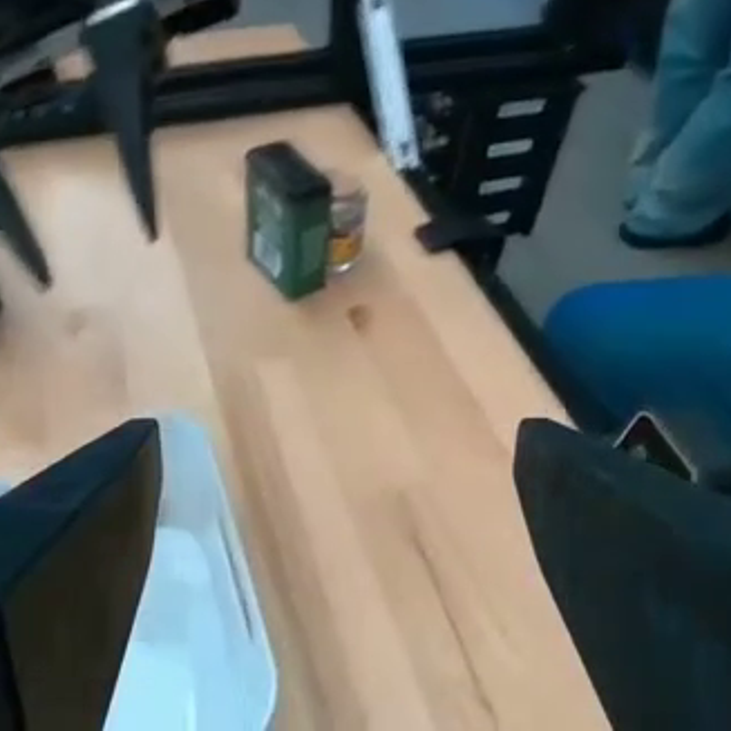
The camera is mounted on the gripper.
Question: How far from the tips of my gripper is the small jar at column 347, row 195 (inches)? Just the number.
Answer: 14

